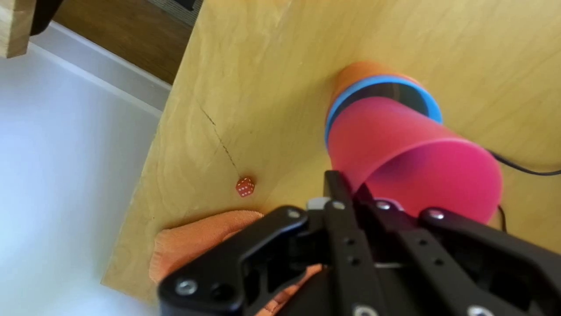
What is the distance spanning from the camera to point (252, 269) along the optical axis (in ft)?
0.318

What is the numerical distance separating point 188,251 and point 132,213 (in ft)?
0.284

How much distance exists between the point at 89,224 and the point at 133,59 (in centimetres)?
73.6

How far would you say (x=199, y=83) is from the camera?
31.6 cm

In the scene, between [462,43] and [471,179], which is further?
[462,43]

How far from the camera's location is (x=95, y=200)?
66.3cm

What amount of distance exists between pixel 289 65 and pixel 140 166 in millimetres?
630

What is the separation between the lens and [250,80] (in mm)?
310

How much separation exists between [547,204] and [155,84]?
3.709 feet

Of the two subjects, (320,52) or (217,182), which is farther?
(217,182)

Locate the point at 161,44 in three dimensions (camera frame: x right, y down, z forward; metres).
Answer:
(-0.418, -0.396, 1.106)

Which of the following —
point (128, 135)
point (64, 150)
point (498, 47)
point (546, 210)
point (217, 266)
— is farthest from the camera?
point (128, 135)

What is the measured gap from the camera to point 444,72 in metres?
0.290

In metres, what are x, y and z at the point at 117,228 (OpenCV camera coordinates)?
(-0.328, 0.138, 0.637)

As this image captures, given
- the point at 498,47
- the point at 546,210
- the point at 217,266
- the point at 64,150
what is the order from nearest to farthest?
the point at 217,266 < the point at 498,47 < the point at 546,210 < the point at 64,150

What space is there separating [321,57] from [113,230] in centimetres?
55.1

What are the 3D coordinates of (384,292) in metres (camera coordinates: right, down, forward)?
(0.027, 0.035, 0.085)

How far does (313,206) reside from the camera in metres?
0.138

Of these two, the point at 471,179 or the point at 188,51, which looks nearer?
the point at 471,179

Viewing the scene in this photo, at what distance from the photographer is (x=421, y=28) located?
0.898ft

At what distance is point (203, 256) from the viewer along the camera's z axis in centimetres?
9.7

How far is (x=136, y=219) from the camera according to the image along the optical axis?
415 millimetres

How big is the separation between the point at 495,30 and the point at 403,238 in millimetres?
259
